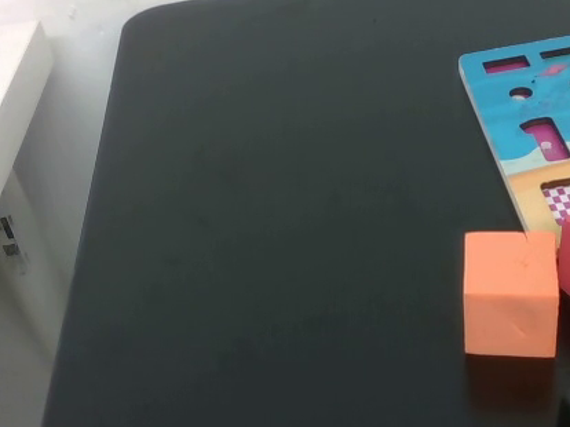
Please estimate how far the surface at (368, 299) lies from the surface at (53, 160). [meters] 0.464
Does the camera see the surface at (368, 299) at a greater distance than the surface at (325, 171)? No.
What's the distance from my viewpoint to the surface at (124, 302)? [meters] 0.401
Which lies at the greater depth: the surface at (437, 149) or the surface at (53, 160)? surface at (53, 160)
How far off is the surface at (124, 302) from the surface at (545, 426)? [meters] 0.200
distance from camera to the surface at (299, 58)? [meters] 0.566
